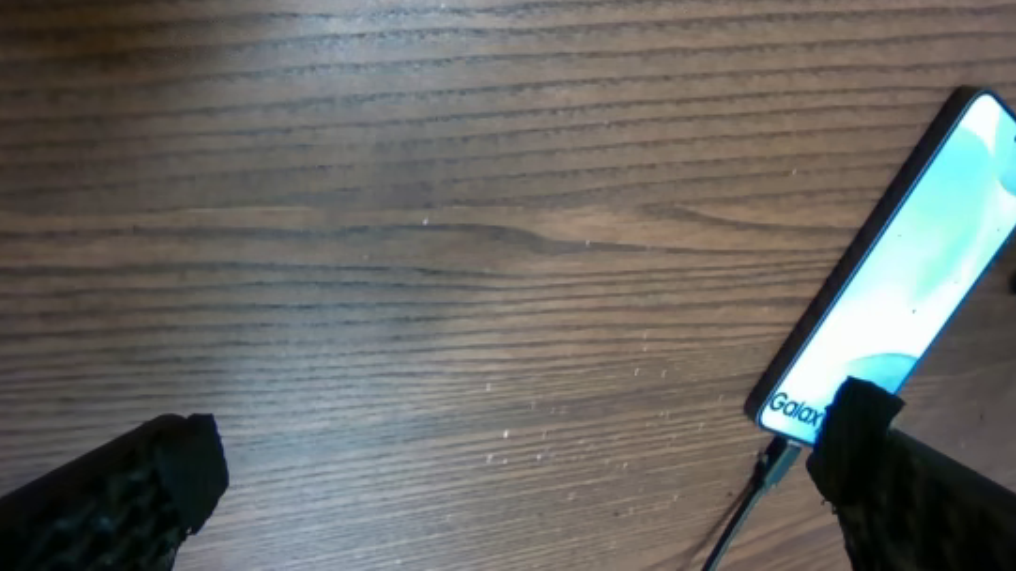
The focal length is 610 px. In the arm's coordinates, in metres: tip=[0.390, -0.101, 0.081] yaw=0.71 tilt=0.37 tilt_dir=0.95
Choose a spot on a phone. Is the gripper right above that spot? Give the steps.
Phone: at (973, 177)
Where the gripper would land: (384, 246)
Gap right in the image ≈ 0.233 m
Gap up in the image ≈ 0.001 m
Image right, in the arm's axes = (cos(yaw), sin(yaw)) = (cos(0.71), sin(0.71)) = (0.758, 0.652)
Image up, in the arm's axes = (-sin(yaw), cos(yaw)) = (-0.652, 0.758)
Move = gap right × image right + gap up × image up = 0.233 × (0.758, 0.652) + 0.001 × (-0.652, 0.758) = (0.176, 0.153) m
New position = tip + move = (0.390, -0.101) + (0.176, 0.153) = (0.566, 0.052) m
Distance to move = √(0.176² + 0.153²) = 0.233 m
Lined up (within 0.02 m)? 0.233 ≥ 0.02, so no
